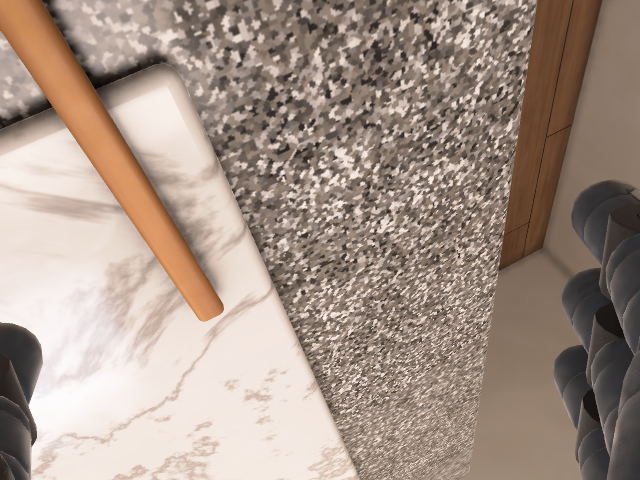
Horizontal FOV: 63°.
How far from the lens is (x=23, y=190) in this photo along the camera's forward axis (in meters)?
0.268

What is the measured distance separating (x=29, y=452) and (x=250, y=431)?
488 mm

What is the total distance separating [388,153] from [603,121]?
153.5cm

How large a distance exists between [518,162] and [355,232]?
1532mm

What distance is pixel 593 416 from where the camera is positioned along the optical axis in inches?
4.59

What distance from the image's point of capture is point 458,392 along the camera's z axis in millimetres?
829

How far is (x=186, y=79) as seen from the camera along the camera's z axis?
286 mm

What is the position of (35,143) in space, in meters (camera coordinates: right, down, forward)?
(-0.138, -0.047, 0.255)

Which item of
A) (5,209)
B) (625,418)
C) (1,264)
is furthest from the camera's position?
(1,264)

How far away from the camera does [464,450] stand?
3.575 ft

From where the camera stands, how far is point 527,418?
187.8 centimetres

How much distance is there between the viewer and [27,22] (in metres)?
0.211

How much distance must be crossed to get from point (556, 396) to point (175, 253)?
1.931 m

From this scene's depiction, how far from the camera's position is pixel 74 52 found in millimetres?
252

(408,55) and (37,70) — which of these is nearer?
(37,70)

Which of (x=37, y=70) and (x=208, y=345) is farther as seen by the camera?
(x=208, y=345)

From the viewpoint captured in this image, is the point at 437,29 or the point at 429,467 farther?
the point at 429,467

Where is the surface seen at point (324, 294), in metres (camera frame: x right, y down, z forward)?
(0.004, 0.050, 0.483)

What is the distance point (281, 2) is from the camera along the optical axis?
281 millimetres

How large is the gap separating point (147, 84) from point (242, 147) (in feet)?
0.268

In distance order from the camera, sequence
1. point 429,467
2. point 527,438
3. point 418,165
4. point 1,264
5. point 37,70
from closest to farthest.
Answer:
point 37,70 → point 1,264 → point 418,165 → point 429,467 → point 527,438

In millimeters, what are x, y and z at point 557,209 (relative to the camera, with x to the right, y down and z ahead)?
(939, -121, 2078)

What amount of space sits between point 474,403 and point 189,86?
2.596ft
